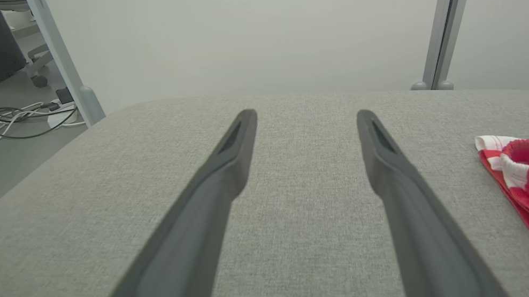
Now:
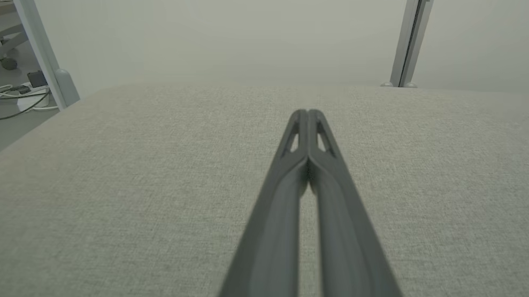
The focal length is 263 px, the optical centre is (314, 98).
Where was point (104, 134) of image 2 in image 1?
[120, 164]
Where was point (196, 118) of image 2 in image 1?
[218, 140]
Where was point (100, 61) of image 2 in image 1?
[122, 76]
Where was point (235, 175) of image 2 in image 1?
[264, 214]
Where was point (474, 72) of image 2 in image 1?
[517, 66]
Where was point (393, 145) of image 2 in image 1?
[450, 167]
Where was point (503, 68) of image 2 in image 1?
out of view
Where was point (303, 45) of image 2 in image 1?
[326, 48]
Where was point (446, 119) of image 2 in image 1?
[506, 129]
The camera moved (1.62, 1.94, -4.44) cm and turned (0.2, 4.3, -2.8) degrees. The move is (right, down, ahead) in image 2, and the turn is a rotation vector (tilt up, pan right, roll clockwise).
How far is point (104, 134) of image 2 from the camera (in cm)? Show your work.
In image 1: (120, 164)
Lens distortion: too large to triangulate
Estimated depth ≈ 31.8 cm
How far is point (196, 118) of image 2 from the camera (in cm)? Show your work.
In image 1: (218, 140)
Lens distortion: small
Without the rotation = (218, 140) rotated by (-0.2, -4.3, 2.8) degrees = (193, 137)
Disparity in y = 137 − 118 = 19 px
Pixels from centre = 137 − 98 = 39 px
Depth = (focal length × move down − pixels from centre × move ahead) / disparity = (263 × 1.94 − 39 × (-4.44)) / 19 = (510.22 − (-173.16)) / 19 = 683.38 / 19 = 36.0 cm
